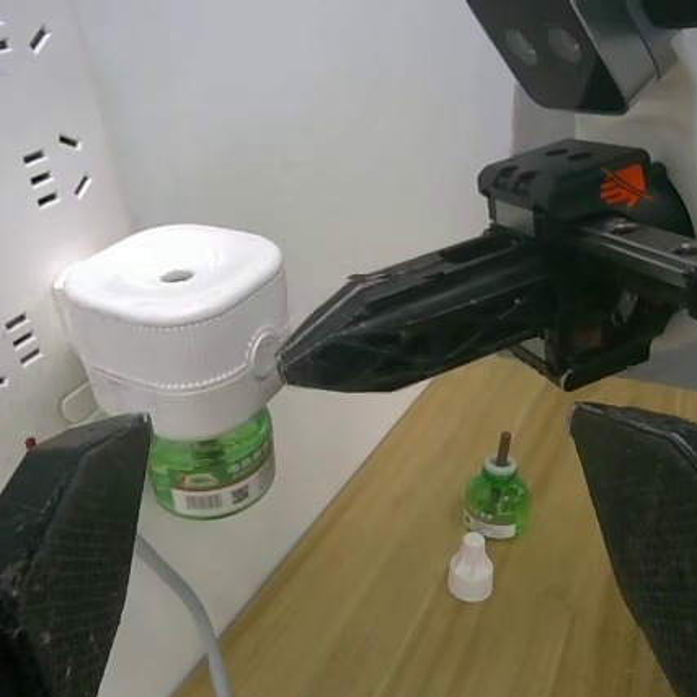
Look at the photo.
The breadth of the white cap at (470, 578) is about 2.6 cm.
